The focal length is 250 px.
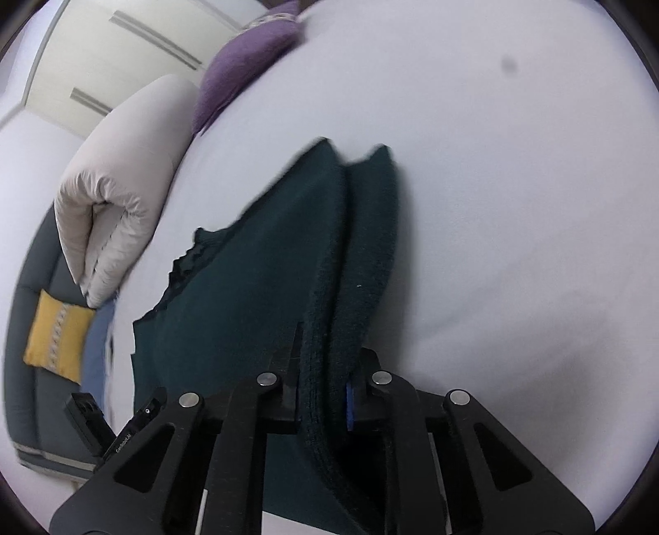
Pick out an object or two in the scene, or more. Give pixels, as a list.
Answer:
- sweater [263,264]
- yellow cushion [57,342]

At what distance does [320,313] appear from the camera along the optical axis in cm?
10.6

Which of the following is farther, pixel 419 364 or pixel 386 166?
pixel 386 166

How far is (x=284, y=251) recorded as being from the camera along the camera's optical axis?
154 mm

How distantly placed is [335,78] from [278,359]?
0.277 meters

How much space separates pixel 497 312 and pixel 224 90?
673mm

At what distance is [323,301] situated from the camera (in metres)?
0.109

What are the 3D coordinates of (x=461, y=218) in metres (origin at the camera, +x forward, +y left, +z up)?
(0.097, -0.060, 0.021)

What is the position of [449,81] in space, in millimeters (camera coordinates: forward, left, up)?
(125, -89, 130)

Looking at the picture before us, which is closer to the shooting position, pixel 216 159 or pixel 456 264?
pixel 456 264

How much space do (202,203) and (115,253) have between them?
465 millimetres

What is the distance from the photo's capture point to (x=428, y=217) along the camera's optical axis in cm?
10.8

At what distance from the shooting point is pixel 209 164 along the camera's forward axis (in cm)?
37.7

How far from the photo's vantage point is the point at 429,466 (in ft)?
0.135

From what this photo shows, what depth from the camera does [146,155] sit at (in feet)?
1.564

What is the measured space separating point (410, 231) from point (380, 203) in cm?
2.3

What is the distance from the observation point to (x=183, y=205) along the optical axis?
0.394 m
